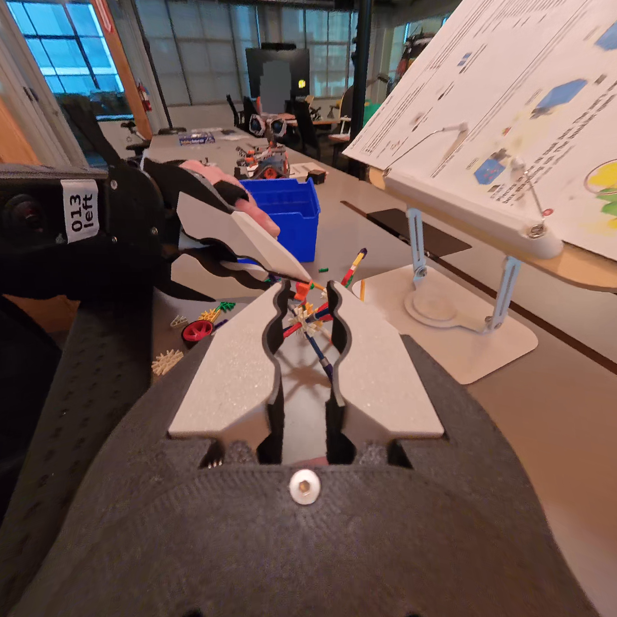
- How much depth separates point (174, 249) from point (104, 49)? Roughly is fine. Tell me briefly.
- Just about 174 inches.
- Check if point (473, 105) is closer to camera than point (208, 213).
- No.
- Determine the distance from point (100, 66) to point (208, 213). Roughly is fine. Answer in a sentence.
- The distance is about 288 inches.
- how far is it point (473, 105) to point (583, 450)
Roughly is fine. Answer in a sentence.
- That's roughly 15 inches.
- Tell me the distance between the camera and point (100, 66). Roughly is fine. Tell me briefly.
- Looks like 186 inches.
